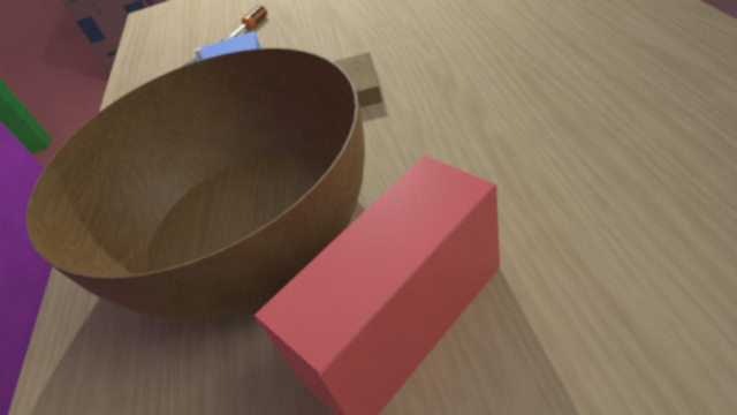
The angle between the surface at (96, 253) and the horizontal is 68°.
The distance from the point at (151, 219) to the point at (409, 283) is 0.28 m.
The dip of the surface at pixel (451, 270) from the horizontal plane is 90°.
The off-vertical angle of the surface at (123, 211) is 27°.
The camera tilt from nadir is 45°.
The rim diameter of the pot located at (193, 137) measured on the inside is 0.23 m.
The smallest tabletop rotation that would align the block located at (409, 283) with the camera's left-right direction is 47°.
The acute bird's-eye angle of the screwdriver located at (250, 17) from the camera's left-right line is 63°.
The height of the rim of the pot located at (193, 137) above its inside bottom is 0.09 m.
